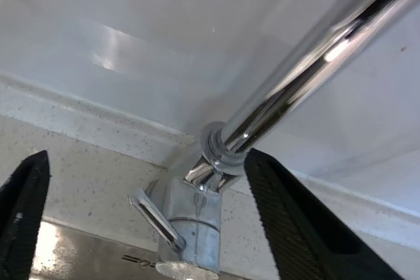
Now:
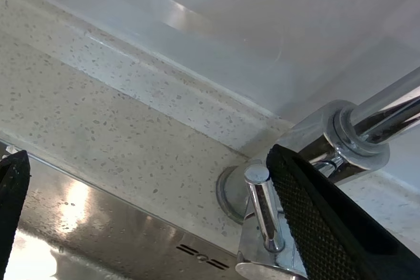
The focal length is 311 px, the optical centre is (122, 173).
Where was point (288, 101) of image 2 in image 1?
[189, 120]
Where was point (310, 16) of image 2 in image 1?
[185, 56]
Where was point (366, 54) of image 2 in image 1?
[234, 79]
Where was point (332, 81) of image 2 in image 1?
[217, 101]
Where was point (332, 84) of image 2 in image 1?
[218, 103]
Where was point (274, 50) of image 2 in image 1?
[166, 82]
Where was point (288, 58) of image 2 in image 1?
[178, 87]
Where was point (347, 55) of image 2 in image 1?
[221, 81]
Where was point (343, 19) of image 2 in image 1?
[209, 56]
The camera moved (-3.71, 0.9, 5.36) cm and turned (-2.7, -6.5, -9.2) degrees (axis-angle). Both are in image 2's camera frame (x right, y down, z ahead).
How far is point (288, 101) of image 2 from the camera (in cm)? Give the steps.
In image 1: (189, 120)
Lens distortion: small
Without the rotation = (189, 120) rotated by (2.7, 6.5, 9.2) degrees = (237, 118)
Shift in x = 237 - 288 = -51 px
Pixels from centre = 237 - 122 = 115 px
Depth = (focal length · move right - pixels from centre · move ahead) / shift = (311 · (-3.71) - 115 · 5.36) / (-51) = (-1153.81 - 616.4) / (-51) = -1770.21 / (-51) = 34.7 cm
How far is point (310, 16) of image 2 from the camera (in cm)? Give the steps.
In image 1: (185, 56)
Lens distortion: small
Without the rotation = (185, 56) rotated by (2.7, 6.5, 9.2) degrees = (245, 50)
Shift in x = 245 - 310 = -65 px
Pixels from centre = 245 - 122 = 123 px
Depth = (focal length · move right - pixels from centre · move ahead) / shift = (311 · (-3.71) - 123 · 5.36) / (-65) = (-1153.81 - 659.28) / (-65) = -1813.09 / (-65) = 27.9 cm
